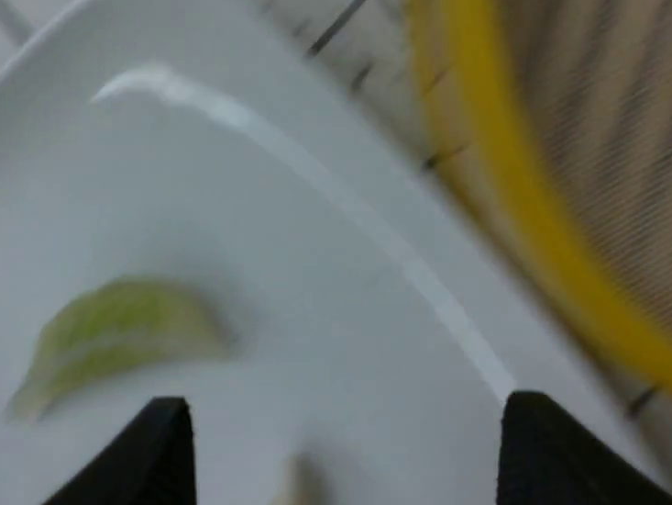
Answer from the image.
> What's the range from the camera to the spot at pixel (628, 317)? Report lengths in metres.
0.175
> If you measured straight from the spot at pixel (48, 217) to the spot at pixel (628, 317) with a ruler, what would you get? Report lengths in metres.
0.147
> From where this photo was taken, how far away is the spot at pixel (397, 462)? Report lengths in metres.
0.239
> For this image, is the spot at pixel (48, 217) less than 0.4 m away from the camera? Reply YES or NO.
YES
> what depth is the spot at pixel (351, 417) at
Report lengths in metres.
0.236
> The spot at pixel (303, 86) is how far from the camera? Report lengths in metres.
0.215
